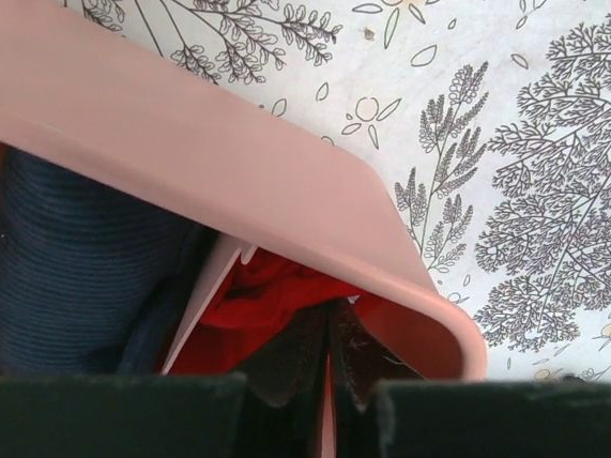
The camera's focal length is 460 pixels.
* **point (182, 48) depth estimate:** 0.14 m
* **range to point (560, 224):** 0.18 m
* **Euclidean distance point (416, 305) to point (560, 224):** 0.12 m
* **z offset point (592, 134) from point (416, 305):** 0.07 m
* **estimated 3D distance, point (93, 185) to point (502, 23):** 0.13 m
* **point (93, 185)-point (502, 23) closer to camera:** point (93, 185)
